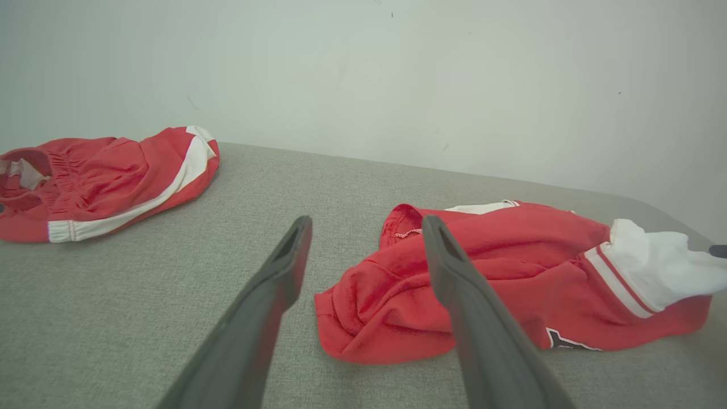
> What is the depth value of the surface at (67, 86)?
About 22.2 inches
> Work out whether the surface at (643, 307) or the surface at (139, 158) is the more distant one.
The surface at (139, 158)
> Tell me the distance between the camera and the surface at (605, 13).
About 21.1 inches
